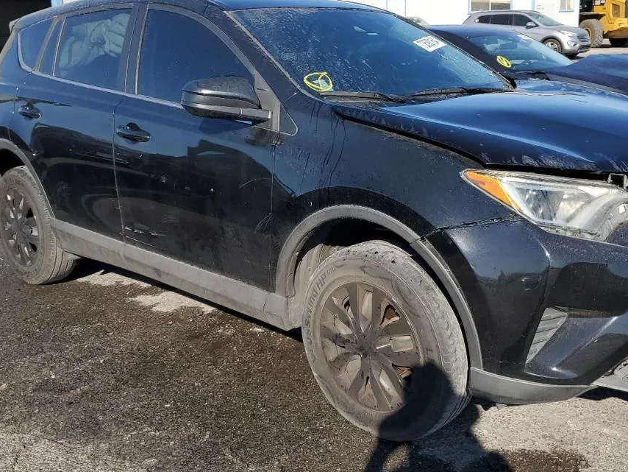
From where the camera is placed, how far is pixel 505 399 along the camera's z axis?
263 centimetres

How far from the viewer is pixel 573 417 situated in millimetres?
3151

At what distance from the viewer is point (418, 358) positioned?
276cm

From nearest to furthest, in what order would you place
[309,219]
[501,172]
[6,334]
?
[501,172] < [309,219] < [6,334]

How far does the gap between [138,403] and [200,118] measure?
1.34 m

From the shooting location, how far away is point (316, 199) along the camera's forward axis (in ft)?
9.73

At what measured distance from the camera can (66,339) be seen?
4135 millimetres

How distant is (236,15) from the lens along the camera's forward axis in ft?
11.5

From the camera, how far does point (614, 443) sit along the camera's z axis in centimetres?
294

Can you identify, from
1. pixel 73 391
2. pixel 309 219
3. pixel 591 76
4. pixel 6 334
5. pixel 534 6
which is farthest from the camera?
pixel 534 6

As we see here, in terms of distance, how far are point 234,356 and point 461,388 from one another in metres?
1.50

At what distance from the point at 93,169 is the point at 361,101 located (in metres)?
1.68

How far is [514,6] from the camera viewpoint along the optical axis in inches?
1265

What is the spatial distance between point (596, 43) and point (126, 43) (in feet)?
101

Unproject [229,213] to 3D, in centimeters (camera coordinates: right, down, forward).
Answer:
(-38, -10, 331)

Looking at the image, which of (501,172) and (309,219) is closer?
(501,172)

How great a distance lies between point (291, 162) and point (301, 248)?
377mm

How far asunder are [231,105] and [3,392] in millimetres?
1777

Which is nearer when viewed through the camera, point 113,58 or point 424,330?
point 424,330

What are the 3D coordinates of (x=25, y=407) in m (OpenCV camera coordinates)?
(-1.32, 0.78, 3.41)

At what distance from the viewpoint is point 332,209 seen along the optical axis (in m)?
2.90

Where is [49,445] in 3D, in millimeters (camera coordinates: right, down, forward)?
(-1095, 865, 3099)

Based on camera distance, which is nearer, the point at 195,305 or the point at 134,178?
the point at 134,178
